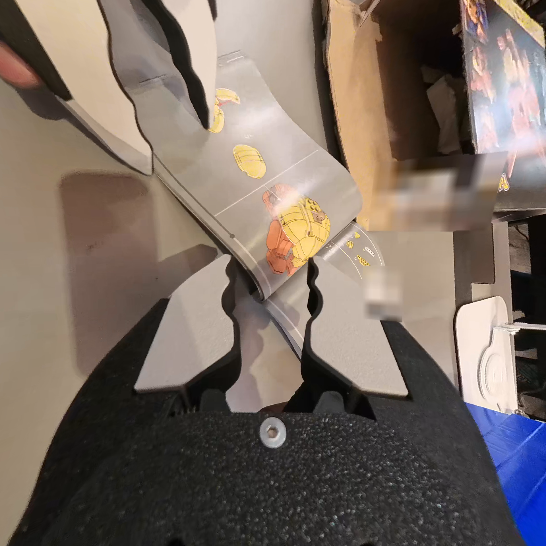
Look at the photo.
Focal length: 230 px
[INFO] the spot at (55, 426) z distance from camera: 5.0 inches
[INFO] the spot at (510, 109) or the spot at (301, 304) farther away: the spot at (510, 109)
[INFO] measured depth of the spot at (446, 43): 12.4 inches
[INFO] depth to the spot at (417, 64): 12.3 inches
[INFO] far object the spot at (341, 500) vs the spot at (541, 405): the spot at (541, 405)
